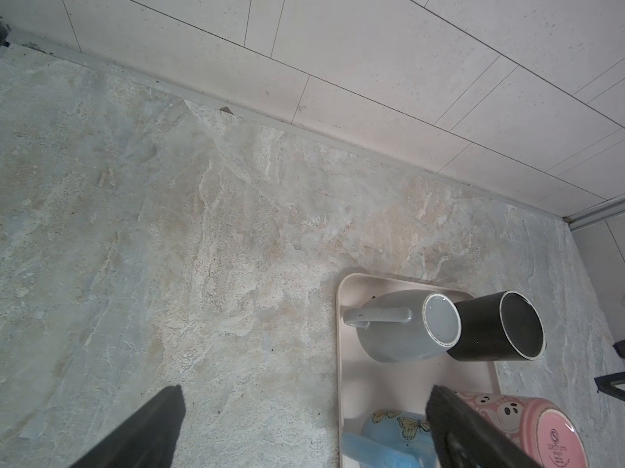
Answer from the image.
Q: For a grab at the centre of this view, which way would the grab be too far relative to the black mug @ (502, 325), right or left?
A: left
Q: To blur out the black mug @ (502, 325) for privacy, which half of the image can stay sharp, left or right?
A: left
